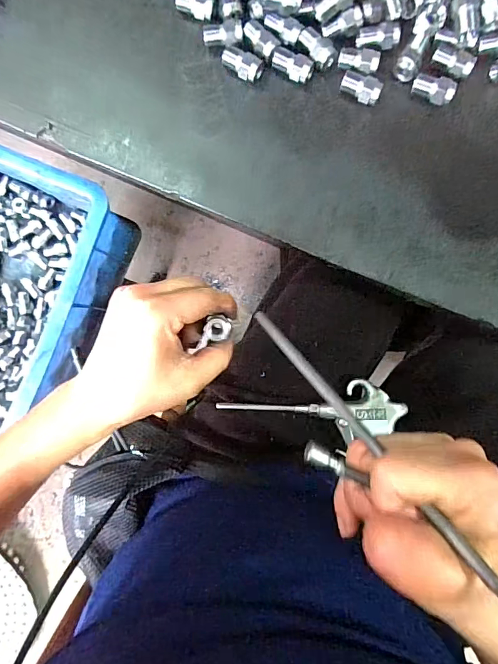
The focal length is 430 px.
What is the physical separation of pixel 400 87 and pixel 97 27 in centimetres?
23.9

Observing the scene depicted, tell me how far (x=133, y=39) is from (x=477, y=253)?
12.16 inches

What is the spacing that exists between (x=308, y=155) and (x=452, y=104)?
111mm

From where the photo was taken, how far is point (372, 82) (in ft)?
0.987

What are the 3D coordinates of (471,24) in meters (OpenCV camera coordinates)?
(0.151, -0.209, 0.289)

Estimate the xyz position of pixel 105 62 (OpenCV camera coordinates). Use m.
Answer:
(-0.113, -0.212, 0.334)

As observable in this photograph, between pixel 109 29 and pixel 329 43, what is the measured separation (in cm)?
17.2

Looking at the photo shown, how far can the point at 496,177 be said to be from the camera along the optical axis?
0.314 meters

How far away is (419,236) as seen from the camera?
0.314 m

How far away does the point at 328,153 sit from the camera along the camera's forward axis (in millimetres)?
321

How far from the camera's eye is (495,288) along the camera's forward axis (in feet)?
1.006

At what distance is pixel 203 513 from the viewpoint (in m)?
0.371

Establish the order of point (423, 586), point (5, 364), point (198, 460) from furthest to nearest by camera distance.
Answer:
point (5, 364) > point (198, 460) > point (423, 586)

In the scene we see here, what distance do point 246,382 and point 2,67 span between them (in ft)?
1.084

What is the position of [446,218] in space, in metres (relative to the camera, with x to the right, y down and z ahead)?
(0.146, -0.084, 0.314)

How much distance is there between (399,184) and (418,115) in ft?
0.168

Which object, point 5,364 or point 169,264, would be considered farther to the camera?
point 169,264

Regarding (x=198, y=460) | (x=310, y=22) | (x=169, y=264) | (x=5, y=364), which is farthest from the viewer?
(x=169, y=264)

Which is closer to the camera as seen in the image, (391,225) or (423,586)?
(423,586)

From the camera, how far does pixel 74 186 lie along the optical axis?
0.416 meters

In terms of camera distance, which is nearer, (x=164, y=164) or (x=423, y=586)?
(x=423, y=586)

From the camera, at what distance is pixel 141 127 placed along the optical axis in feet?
1.081

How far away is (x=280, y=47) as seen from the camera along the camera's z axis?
1.003 feet
